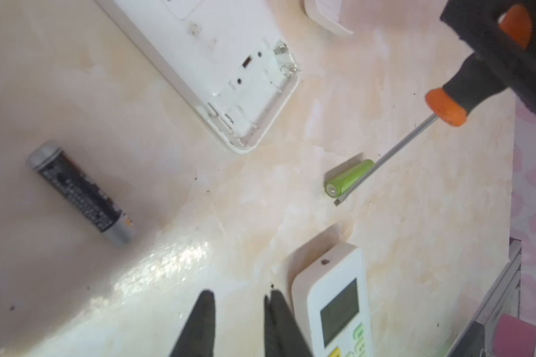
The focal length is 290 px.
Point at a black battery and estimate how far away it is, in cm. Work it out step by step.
Position in the image: (80, 192)
Edge pixels: (36, 149), (131, 237)
Size in pixels = √((131 - 36)² + (237 - 149)²) = 129 px
Physical size ≈ 4.2 cm
Depth = focal length × physical size / size in pixels = 290 × 4.2 / 129 = 9.4 cm
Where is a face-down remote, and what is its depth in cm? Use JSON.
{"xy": [177, 18], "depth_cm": 10.1}
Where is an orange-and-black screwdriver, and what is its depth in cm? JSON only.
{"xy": [475, 84], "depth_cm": 12.1}
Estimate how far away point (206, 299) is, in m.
0.087
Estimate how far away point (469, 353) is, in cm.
34.7
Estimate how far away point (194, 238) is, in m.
0.131
